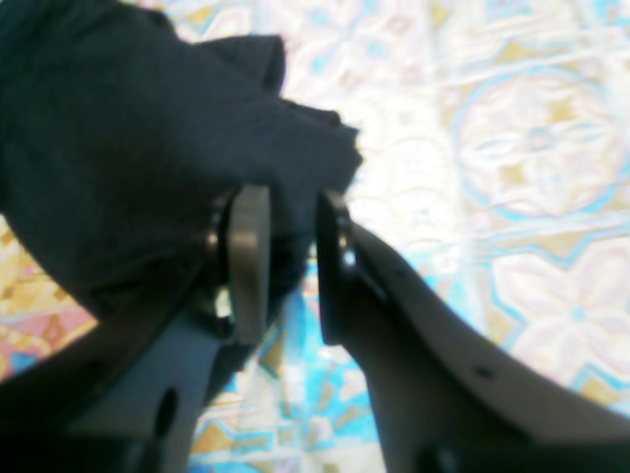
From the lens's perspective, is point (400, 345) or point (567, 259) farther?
point (567, 259)

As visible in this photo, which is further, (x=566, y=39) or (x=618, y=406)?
(x=566, y=39)

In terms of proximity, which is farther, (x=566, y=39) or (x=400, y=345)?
(x=566, y=39)

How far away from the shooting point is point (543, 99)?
0.199m

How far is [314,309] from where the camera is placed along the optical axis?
187mm

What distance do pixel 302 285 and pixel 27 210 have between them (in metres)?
0.151

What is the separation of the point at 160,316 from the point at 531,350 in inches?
6.89

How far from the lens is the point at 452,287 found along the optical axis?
0.604ft

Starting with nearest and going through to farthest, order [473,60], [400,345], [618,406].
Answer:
1. [400,345]
2. [618,406]
3. [473,60]

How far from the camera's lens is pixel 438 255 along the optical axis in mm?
187

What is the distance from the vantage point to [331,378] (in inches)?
7.09

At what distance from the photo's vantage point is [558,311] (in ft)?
0.591

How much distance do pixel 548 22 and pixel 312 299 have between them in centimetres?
19.8

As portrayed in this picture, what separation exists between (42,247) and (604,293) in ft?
0.921

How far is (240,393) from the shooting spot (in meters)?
0.179

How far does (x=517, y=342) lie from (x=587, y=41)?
165mm

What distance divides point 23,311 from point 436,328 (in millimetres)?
226

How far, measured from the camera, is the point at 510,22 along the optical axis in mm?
208

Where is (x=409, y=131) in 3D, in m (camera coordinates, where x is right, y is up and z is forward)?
(0.050, 0.057, 0.199)

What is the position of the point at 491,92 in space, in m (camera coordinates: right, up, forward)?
(0.094, 0.077, 0.201)

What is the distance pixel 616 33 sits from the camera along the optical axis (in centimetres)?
20.5

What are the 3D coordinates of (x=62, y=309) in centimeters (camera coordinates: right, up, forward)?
(-14.0, -4.1, 18.8)

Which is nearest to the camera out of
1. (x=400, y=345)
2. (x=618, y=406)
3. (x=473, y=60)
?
(x=400, y=345)
